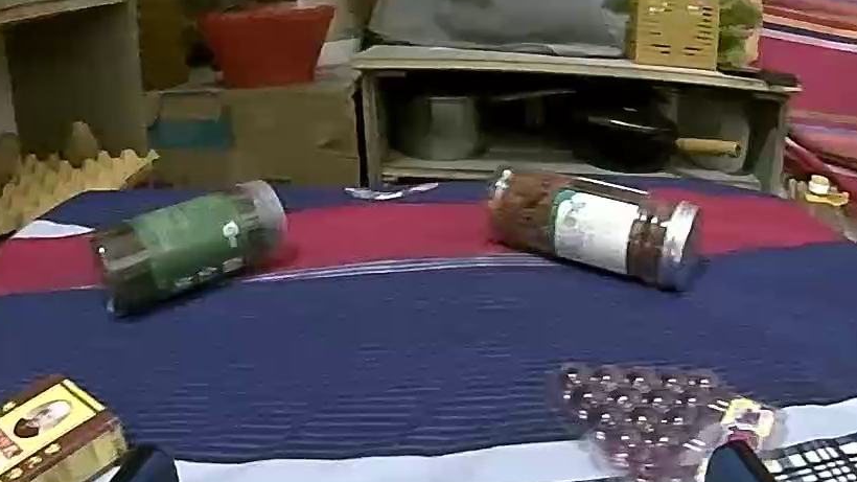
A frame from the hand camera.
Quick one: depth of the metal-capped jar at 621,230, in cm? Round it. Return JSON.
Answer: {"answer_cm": 40}
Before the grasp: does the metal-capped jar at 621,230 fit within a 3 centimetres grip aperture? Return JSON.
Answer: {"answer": false}
